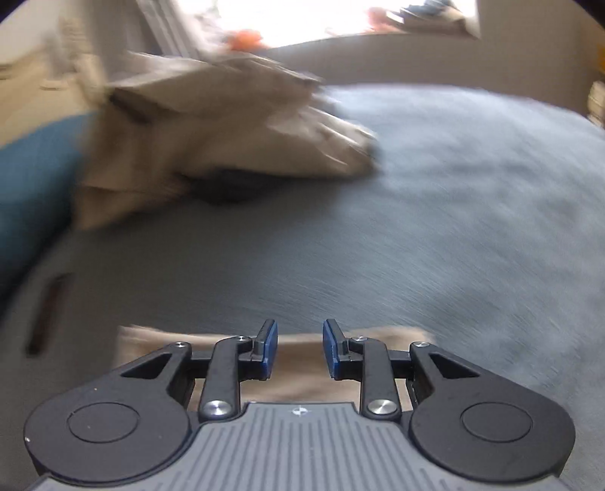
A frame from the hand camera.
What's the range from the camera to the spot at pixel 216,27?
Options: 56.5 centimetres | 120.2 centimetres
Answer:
120.2 centimetres
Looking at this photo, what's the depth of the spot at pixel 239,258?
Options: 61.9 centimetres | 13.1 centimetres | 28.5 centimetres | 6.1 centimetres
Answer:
28.5 centimetres
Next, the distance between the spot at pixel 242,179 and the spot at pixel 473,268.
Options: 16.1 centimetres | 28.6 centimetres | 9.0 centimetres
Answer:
28.6 centimetres
